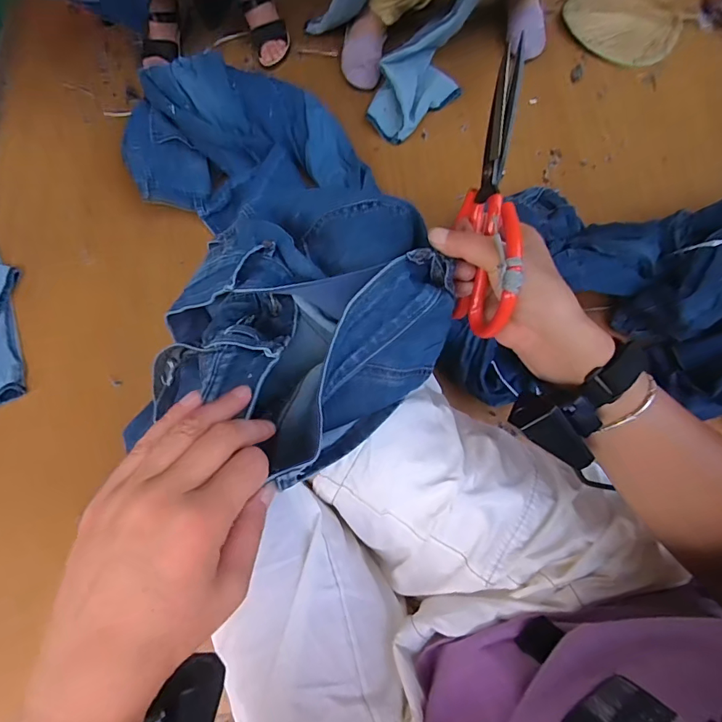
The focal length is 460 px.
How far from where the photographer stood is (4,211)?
1041 mm

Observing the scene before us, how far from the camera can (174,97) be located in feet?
3.31

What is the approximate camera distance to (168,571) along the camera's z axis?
21.0cm

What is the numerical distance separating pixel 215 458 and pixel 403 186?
990 mm

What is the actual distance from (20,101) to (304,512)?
1.39 m

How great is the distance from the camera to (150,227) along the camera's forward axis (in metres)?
1.07

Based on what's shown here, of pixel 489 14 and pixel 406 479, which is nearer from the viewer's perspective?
pixel 406 479

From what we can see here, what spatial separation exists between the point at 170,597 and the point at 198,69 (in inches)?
44.78

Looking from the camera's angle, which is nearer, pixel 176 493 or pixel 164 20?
pixel 176 493

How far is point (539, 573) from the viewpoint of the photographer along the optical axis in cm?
37.7

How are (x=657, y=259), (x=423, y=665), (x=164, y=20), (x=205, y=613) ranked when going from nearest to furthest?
1. (x=205, y=613)
2. (x=423, y=665)
3. (x=657, y=259)
4. (x=164, y=20)

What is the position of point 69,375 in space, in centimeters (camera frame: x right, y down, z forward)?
(-61.5, 3.1, 96.2)

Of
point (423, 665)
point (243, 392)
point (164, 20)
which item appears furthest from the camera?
point (164, 20)

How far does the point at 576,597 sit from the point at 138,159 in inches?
43.26

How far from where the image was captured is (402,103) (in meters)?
1.11

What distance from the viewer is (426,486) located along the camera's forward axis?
0.37 metres

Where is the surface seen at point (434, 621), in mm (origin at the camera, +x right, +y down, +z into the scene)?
(60, 213, 371)

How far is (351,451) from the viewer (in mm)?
387

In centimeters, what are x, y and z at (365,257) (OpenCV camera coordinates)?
(0.4, -8.7, 38.3)

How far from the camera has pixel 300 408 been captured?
0.35 meters

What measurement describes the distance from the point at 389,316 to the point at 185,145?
3.004 feet

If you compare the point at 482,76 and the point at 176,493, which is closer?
the point at 176,493

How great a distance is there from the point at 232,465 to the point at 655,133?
1.37 meters
